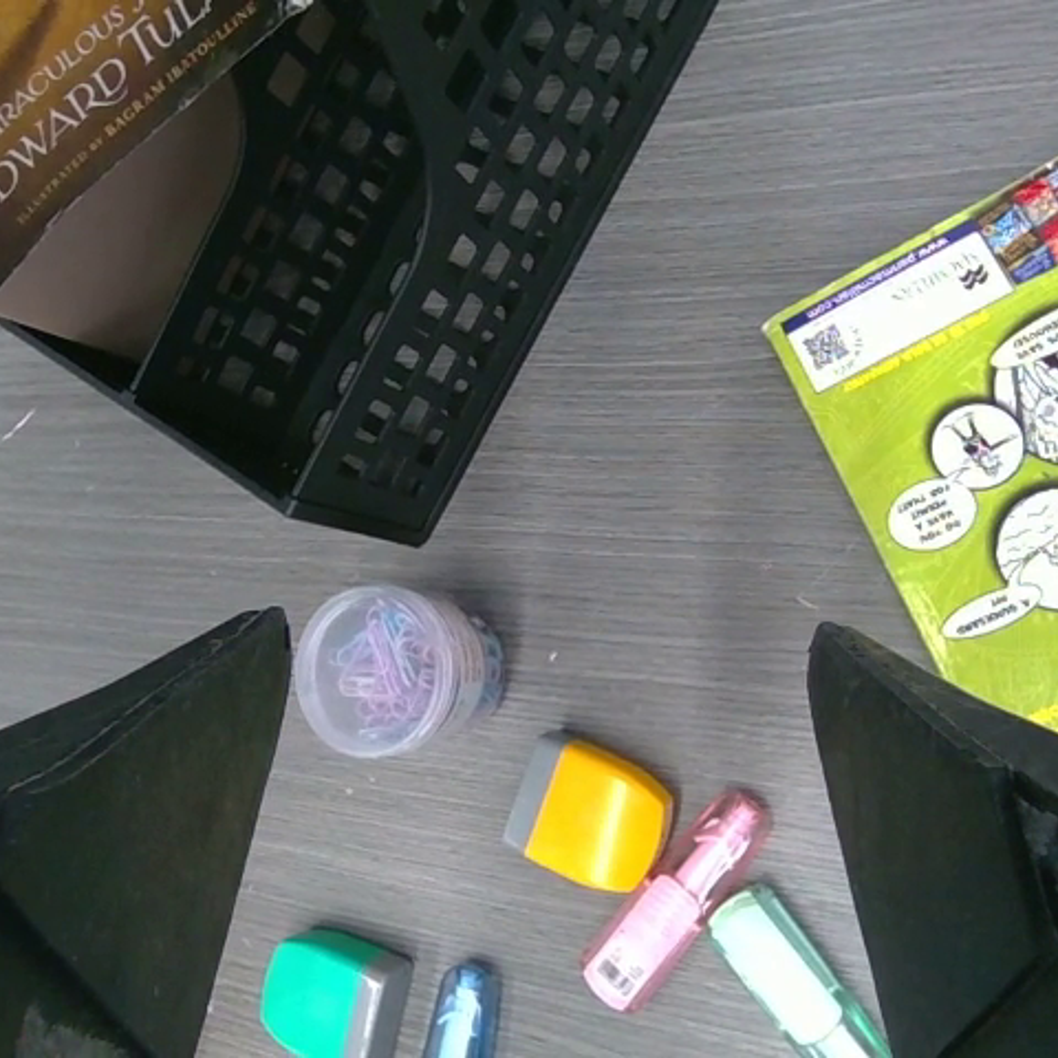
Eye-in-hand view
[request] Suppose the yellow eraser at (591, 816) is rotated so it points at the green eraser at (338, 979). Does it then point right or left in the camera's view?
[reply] left
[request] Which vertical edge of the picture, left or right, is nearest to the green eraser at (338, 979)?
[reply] left
